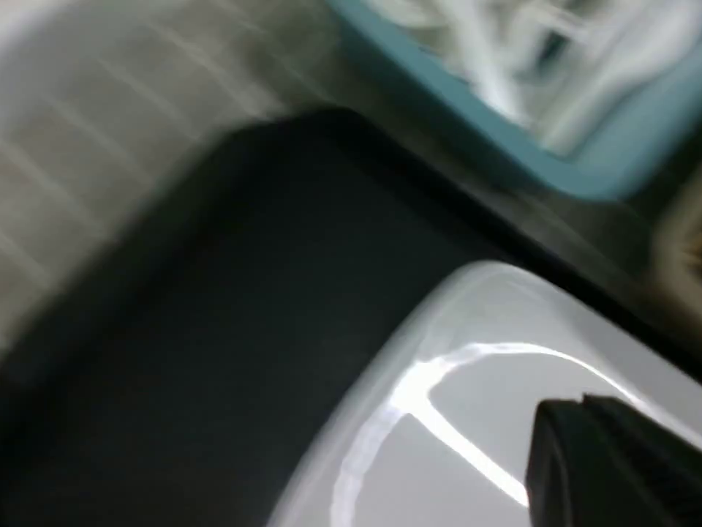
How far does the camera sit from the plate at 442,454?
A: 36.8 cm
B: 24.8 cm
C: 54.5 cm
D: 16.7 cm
A
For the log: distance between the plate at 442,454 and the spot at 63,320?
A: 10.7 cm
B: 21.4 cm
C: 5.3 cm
B
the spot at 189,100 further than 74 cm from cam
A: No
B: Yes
A
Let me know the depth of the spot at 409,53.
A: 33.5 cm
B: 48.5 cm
A
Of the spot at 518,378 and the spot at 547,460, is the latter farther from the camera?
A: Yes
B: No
B
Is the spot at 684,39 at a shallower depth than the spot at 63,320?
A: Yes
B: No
B
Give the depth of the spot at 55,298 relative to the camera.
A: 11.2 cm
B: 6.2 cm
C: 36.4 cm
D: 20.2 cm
C
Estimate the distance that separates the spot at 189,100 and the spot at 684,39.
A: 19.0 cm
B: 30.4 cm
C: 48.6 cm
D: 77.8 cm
B
